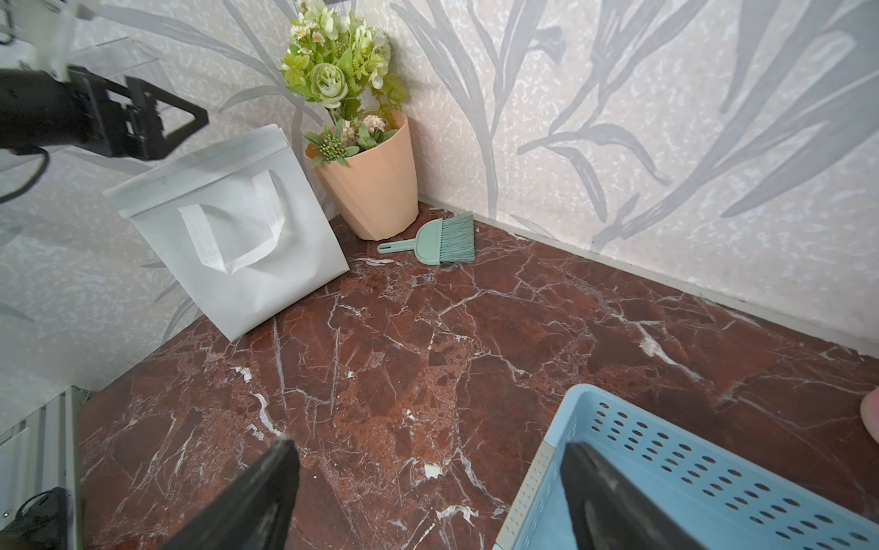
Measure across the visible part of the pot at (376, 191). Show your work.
Actual span ≈ 17.0 cm
Opposite edges: (330, 198), (415, 164)
Span in pixels = √((415 − 330)² + (198 − 164)²) = 92 px
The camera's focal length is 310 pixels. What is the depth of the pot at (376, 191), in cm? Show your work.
Depth = focal length × actual span ÷ span in pixels = 310 × 17.0 ÷ 92 = 57.3 cm
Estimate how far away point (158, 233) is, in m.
0.422
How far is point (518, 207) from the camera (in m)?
0.581
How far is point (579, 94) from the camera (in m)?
0.404
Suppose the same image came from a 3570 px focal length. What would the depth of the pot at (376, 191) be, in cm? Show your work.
Depth = focal length × actual span ÷ span in pixels = 3570 × 17.0 ÷ 92 = 659.7 cm
